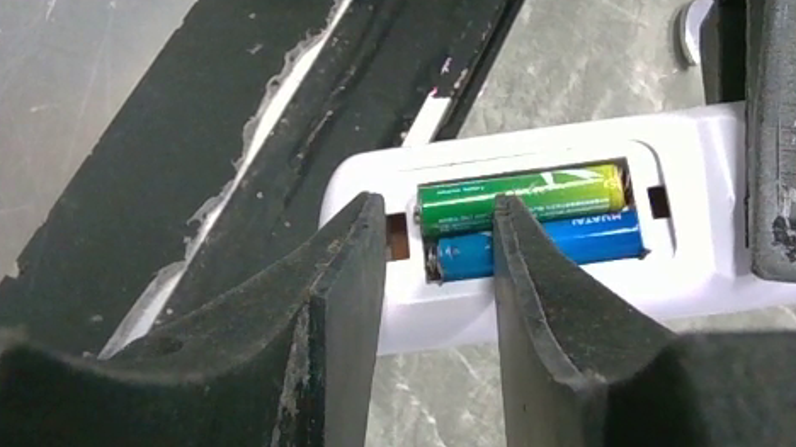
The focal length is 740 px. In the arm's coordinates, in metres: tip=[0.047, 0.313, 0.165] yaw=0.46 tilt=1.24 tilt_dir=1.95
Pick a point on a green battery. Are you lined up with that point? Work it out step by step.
Green battery: at (579, 191)
Where the gripper would land, going straight down: (431, 219)
Offset right in the image ≈ 0.029 m
Offset up in the image ≈ 0.006 m
Image right, in the arm's axes = (cos(yaw), sin(yaw)) = (cos(0.46), sin(0.46)) = (0.896, 0.444)
Image up, in the arm's axes = (-sin(yaw), cos(yaw)) = (-0.444, 0.896)
Move = offset right × image right + offset up × image up = 0.029 × (0.896, 0.444) + 0.006 × (-0.444, 0.896) = (0.023, 0.018) m
Target = tip + move = (0.047, 0.313) + (0.023, 0.018) = (0.070, 0.331) m
Distance to move = √(0.023² + 0.018²) = 0.029 m
Lined up (within 0.02 m)? 0.029 ≥ 0.02, so no
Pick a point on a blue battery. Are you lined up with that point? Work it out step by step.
Blue battery: at (592, 238)
Where the gripper would land, going straight down: (431, 219)
Offset right in the image ≈ 0.031 m
Offset up in the image ≈ -0.004 m
Image right, in the arm's axes = (cos(yaw), sin(yaw)) = (cos(0.46), sin(0.46)) = (0.896, 0.444)
Image up, in the arm's axes = (-sin(yaw), cos(yaw)) = (-0.444, 0.896)
Move = offset right × image right + offset up × image up = 0.031 × (0.896, 0.444) + (-0.004) × (-0.444, 0.896) = (0.030, 0.010) m
Target = tip + move = (0.047, 0.313) + (0.030, 0.010) = (0.077, 0.323) m
Distance to move = √(0.030² + 0.010²) = 0.032 m
Lined up (within 0.02 m)? 0.032 ≥ 0.02, so no
